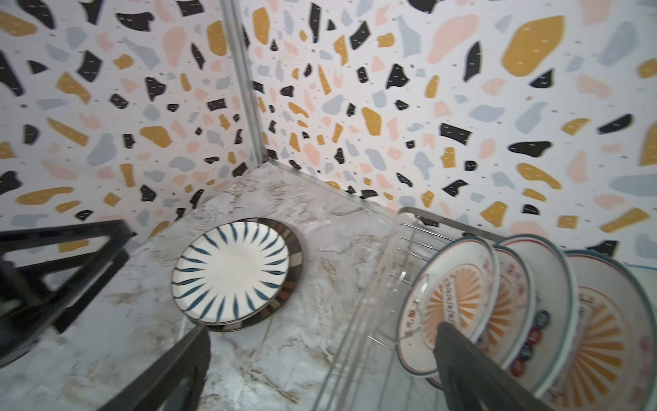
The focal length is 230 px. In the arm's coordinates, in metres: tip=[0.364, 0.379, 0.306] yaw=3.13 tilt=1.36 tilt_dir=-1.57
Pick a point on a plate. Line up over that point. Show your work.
Plate: pixel (452, 294)
Where the gripper would land: below the picture
Error right in the picture ≈ 0.159 m
Error up in the picture ≈ 0.123 m
Picture right, in the arm's axes = (cos(yaw), sin(yaw)) = (cos(3.13), sin(3.13)) = (-1.000, 0.012)
Picture up, in the arm's axes = (-sin(yaw), cos(yaw)) = (-0.012, -1.000)
Move = error right * picture right + error up * picture up = 0.159 * (-1.000, 0.012) + 0.123 * (-0.012, -1.000) = (-0.160, -0.121) m
Goal = tip + move = (0.364, 0.379) + (-0.160, -0.121) = (0.204, 0.258) m
Distance to move = sqrt((-0.160)^2 + (-0.121)^2) = 0.201 m
Lined up before moving (within 0.02 m)? 0.201 >= 0.02, so no
